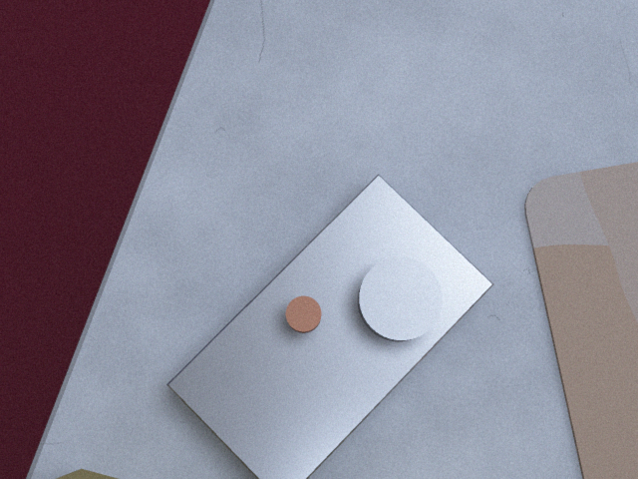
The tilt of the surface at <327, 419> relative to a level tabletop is 0°.
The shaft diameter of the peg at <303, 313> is 11 mm.
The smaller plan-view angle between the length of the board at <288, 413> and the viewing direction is 42°.
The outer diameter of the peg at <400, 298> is 25 mm.
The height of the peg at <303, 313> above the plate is 8 mm.
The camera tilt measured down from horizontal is 81°.
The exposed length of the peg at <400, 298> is 9 mm.
